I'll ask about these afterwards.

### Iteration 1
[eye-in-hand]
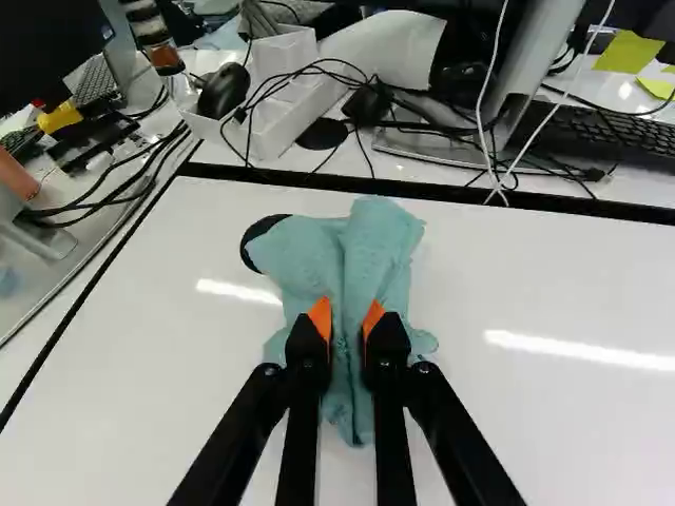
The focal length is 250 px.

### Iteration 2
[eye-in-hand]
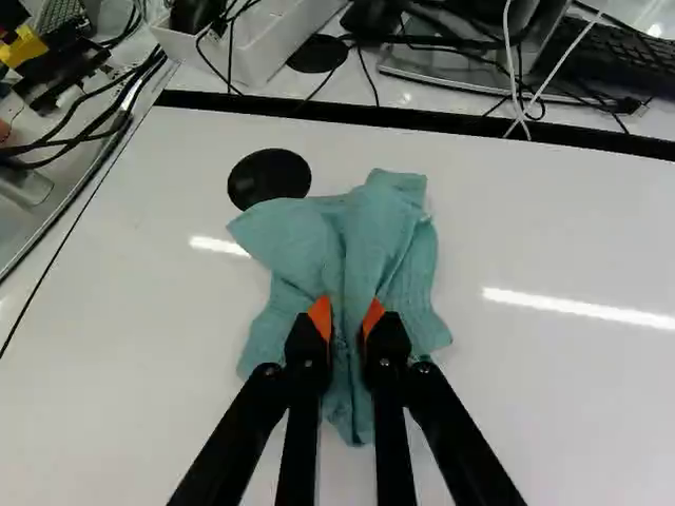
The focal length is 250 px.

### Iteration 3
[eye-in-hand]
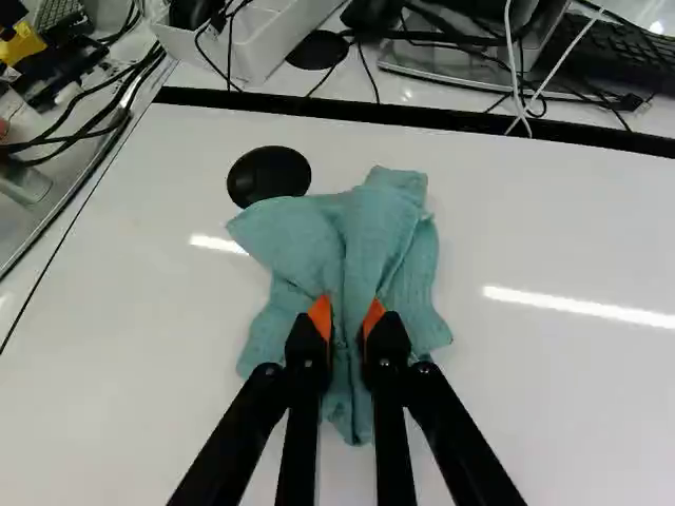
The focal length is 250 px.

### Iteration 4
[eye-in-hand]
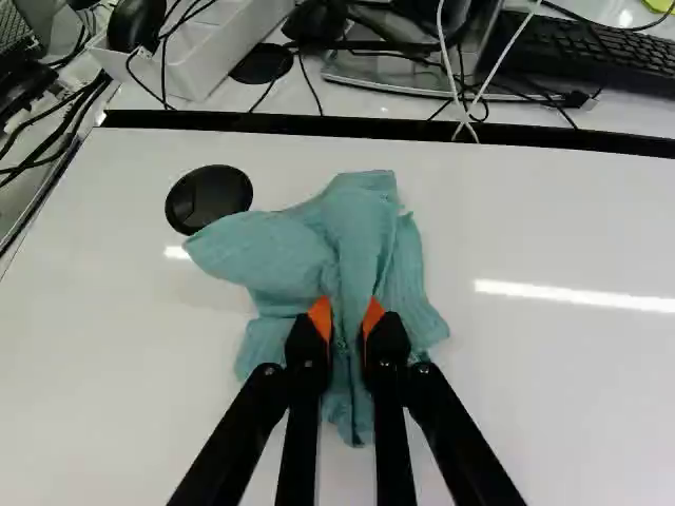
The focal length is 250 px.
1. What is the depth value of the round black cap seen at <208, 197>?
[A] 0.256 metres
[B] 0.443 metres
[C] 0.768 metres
A
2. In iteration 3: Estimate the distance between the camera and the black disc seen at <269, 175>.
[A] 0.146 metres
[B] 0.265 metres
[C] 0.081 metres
B
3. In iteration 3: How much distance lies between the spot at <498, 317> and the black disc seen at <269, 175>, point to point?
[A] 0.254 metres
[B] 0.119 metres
A
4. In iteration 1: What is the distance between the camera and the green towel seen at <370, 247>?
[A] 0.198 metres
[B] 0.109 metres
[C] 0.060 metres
A
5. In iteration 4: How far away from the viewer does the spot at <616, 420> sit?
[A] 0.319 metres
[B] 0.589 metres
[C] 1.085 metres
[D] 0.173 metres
D
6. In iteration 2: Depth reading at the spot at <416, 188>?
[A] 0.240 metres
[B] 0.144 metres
A
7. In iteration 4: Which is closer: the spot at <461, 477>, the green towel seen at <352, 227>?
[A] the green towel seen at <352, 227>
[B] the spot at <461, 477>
B
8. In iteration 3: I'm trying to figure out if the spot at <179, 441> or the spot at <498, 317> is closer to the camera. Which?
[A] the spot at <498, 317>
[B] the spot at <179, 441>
B
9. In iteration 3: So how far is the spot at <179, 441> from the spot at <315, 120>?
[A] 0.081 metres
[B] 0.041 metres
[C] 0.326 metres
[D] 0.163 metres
C
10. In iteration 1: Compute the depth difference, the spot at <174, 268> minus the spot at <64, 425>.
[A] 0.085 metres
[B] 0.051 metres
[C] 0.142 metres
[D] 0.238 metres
A
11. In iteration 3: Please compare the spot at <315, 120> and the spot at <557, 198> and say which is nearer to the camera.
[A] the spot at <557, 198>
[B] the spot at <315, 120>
A
